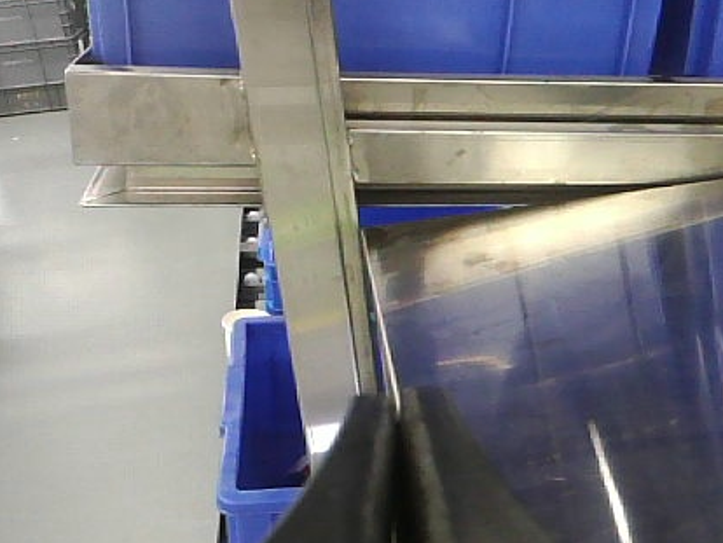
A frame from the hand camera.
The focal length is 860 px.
<question>Of the smaller blue crate at (268,430) and the gray floor at (51,378), which is a longer way from the camera?</question>
<answer>The gray floor.</answer>
<question>Tell me the distance from the camera to the spot at pixel (165,41). Give it in cm.</question>
<answer>Around 66.8cm.</answer>
<question>Checking: how far is the spot at pixel (585,182) from my camera right now in cm?</question>
<answer>Around 63.8cm.</answer>
<question>Please estimate how far the smaller blue crate at (268,430) lies from the gray floor at (51,378). Give it in cm.</question>
<answer>Around 112.0cm.</answer>
<question>Of the two, the spot at pixel (460,447) and the spot at pixel (711,451), which one is farther back?</question>
<answer>The spot at pixel (711,451).</answer>
